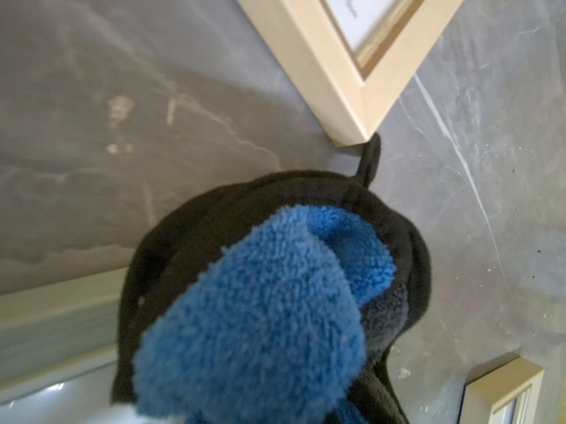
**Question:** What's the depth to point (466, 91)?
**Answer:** 0.171 m from the camera.

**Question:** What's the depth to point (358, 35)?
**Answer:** 0.102 m from the camera.

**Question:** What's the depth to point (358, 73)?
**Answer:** 0.095 m from the camera.

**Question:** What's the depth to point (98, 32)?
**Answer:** 0.067 m from the camera.

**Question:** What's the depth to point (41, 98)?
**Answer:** 0.064 m from the camera.

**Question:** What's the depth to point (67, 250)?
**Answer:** 0.072 m from the camera.

